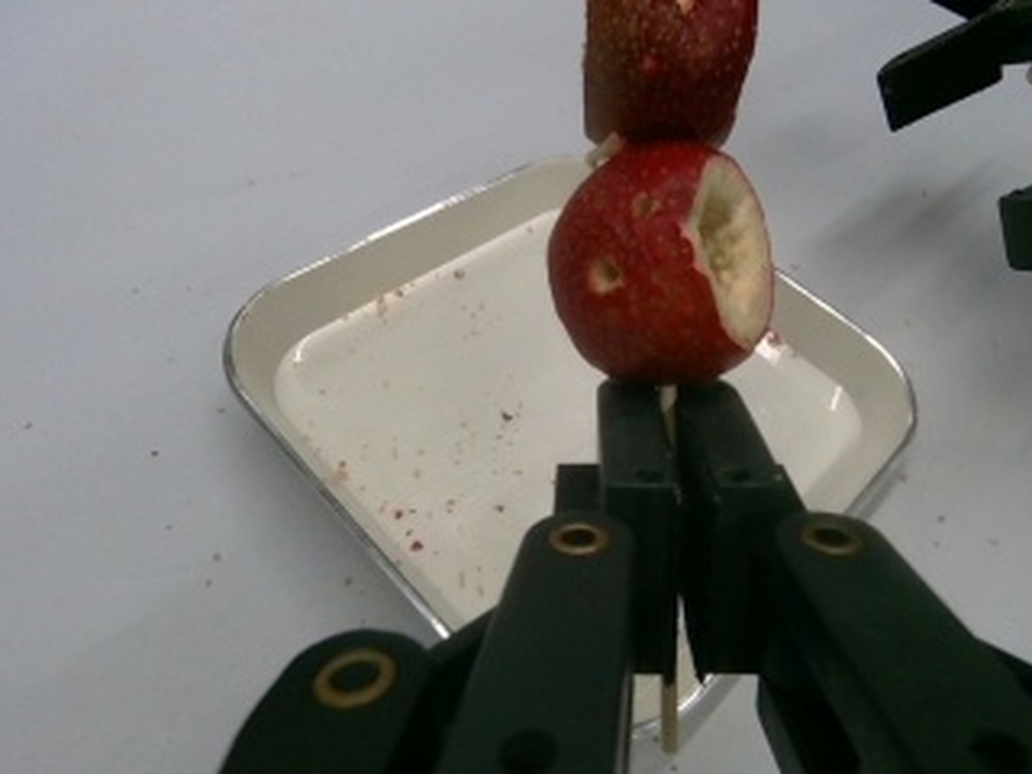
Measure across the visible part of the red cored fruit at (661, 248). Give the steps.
Actual span ≈ 3.0 cm
Opposite edges: (661, 143), (661, 382)
Span in pixels = 382 - 143 = 239 px
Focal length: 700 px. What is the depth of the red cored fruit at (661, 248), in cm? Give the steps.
Distance = focal length * actual span / span in pixels = 700 * 3.0 / 239 = 8.8 cm
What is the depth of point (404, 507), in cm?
17.3
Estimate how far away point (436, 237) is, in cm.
22.1
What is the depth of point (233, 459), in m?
0.177
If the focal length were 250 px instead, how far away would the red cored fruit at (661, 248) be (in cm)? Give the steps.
Distance = focal length * actual span / span in pixels = 250 * 3.0 / 239 = 3.1 cm
